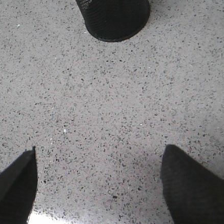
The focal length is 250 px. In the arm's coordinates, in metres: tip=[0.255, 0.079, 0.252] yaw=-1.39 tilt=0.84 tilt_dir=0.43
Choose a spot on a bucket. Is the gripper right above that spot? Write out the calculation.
Bucket: at (111, 9)
Spot straight below the gripper: (140, 191)
Gap right in the picture ≈ -0.005 m
Gap up in the picture ≈ 0.174 m
Picture right, in the arm's axes = (cos(yaw), sin(yaw)) = (cos(-1.39), sin(-1.39)) = (0.180, -0.984)
Picture up, in the arm's axes = (-sin(yaw), cos(yaw)) = (0.984, 0.180)
Move = gap right * picture right + gap up * picture up = -0.005 * (0.180, -0.984) + 0.174 * (0.984, 0.180) = (0.170, 0.036) m
Target = tip + move = (0.255, 0.079) + (0.170, 0.036) = (0.425, 0.115) m
Distance to move = sqrt(0.170^2 + 0.036^2) = 0.174 m
Lined up (within 0.02 m)? 0.174 >= 0.02, so no
